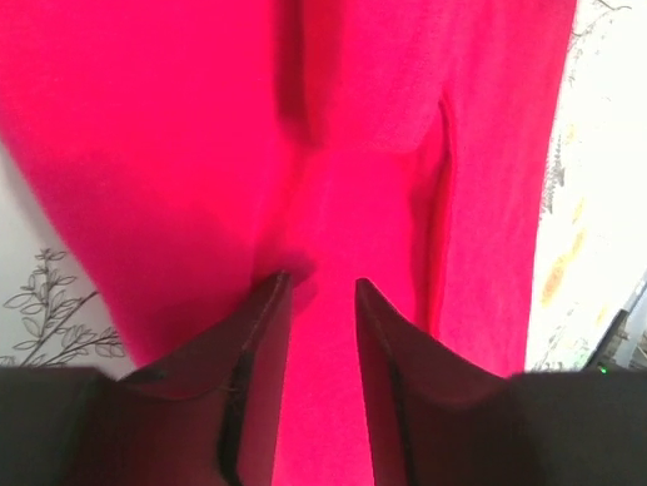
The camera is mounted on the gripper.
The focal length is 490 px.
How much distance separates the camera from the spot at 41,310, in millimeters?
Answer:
104 millimeters
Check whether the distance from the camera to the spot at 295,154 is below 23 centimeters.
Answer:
yes
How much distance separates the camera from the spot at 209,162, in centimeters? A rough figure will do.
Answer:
11 centimeters
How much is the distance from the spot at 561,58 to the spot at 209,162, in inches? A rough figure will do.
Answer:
8 inches
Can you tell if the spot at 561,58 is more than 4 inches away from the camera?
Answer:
yes
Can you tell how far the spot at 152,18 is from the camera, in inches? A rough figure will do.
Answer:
4 inches
